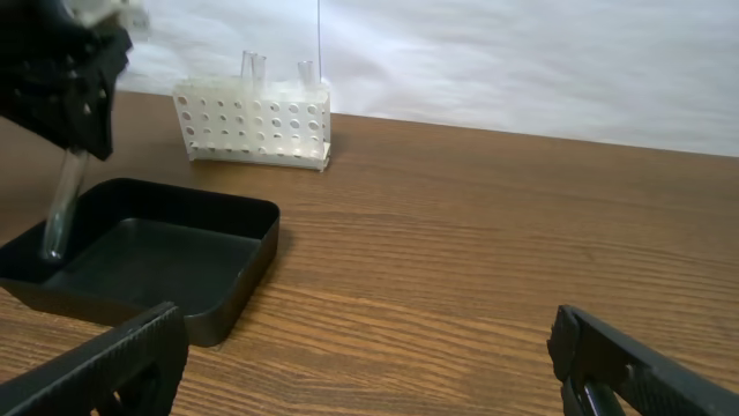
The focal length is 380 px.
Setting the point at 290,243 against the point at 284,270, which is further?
the point at 290,243

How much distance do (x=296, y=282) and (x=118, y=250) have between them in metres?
0.170

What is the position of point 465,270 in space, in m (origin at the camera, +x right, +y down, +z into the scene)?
(0.086, 0.053, 0.339)

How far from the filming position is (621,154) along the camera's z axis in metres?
0.546

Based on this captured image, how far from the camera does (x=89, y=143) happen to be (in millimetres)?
283

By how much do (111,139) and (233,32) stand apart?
0.352 metres

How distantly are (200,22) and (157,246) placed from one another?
1.335 feet

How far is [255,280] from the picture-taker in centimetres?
30.3

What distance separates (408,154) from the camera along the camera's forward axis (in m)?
0.518

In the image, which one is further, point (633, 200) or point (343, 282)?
point (633, 200)

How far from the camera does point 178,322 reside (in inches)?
3.74

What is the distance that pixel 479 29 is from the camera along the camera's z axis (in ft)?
1.702

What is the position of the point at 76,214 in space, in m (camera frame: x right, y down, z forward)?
(-0.256, 0.002, 0.327)

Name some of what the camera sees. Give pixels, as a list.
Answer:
- clear glass test tube [60,207]

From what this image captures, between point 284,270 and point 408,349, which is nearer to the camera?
point 408,349

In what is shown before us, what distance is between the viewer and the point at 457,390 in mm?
248

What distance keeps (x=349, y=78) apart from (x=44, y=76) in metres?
0.411

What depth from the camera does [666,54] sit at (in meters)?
0.495
